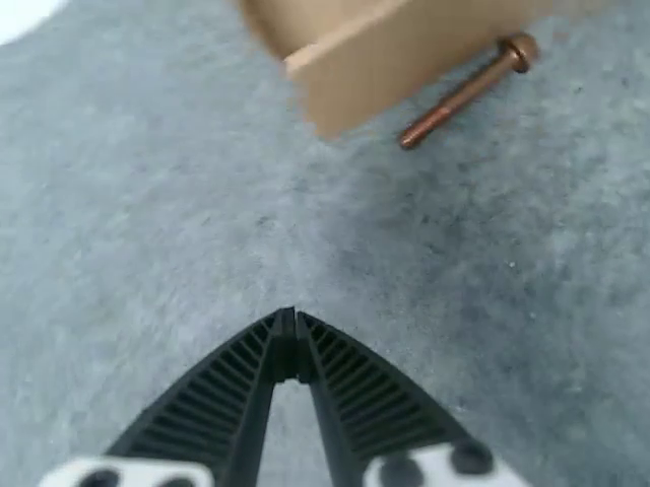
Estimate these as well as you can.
So how far is point column 272, row 22 from the brown cardboard box at column 406, row 52? Round it. The distance is about 0.10 meters.
So how far is point column 586, row 123 from the slim coppery hex-head bolt at column 467, row 90? Round it. The distance is about 0.06 meters.
So how far is point column 427, row 461 from point column 460, row 222? Round it. The distance is about 0.16 meters.
So how far is point column 368, row 55 from point column 38, row 247? Round it. The distance is about 0.23 meters.
Need depth of the brown cardboard box at column 406, row 52 from the camera. Round it. Estimated at 0.21 meters.
What's the distance to the slim coppery hex-head bolt at column 467, row 90 from the camera position? Round it. It's about 0.22 meters away.
how far away is point column 272, row 22 from the camera in this shot
Round it. It's roughly 0.27 meters from the lens.
Between point column 460, row 222 and point column 427, row 461, which is nearer the lens? It looks like point column 427, row 461 is nearer.
